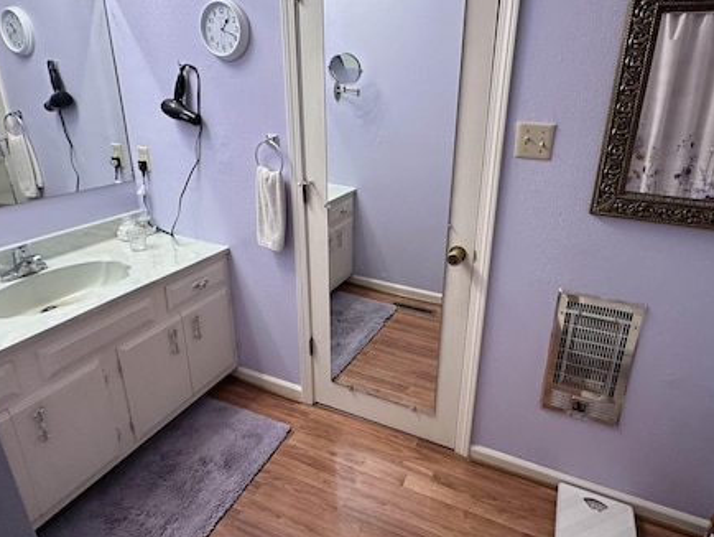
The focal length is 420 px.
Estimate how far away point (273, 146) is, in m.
1.694
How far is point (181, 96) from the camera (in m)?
1.754
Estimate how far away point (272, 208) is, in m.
1.729
